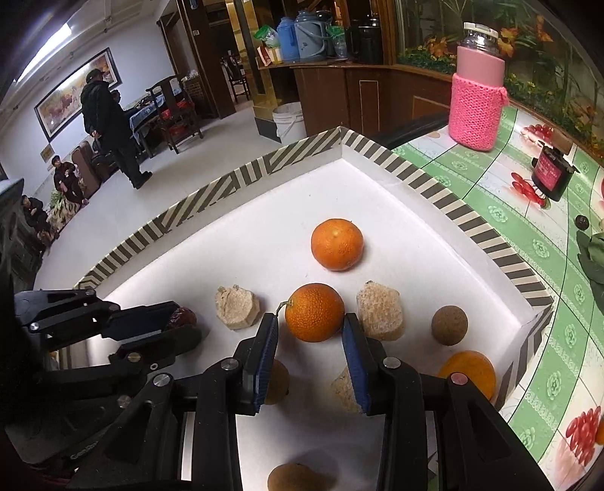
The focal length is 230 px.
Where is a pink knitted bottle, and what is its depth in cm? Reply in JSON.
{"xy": [479, 130], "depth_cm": 20.6}
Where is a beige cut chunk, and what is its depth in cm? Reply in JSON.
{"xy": [238, 306], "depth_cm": 12.4}
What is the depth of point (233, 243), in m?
0.171
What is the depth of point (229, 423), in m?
0.051
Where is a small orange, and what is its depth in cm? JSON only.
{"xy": [472, 363], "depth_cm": 8.1}
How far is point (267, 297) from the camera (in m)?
0.144
